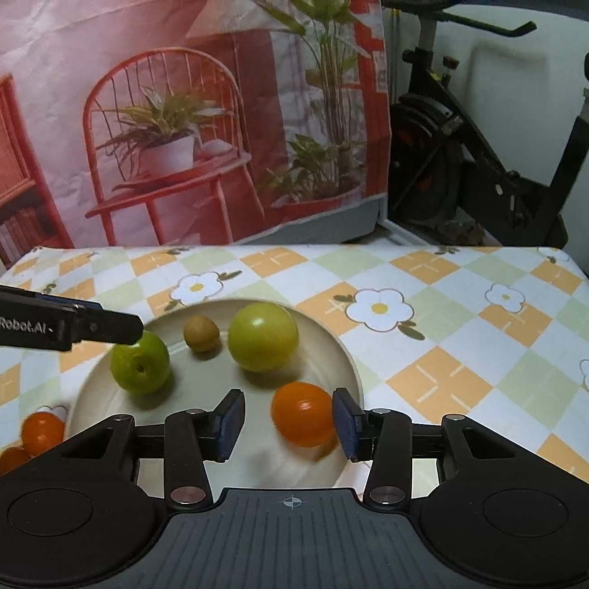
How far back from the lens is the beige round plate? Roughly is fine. Estimated at 7 in.
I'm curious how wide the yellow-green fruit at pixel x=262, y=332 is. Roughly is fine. 2 in, roughly.
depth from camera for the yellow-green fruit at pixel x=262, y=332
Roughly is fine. The yellow-green fruit at pixel x=262, y=332 sits about 8 in away.
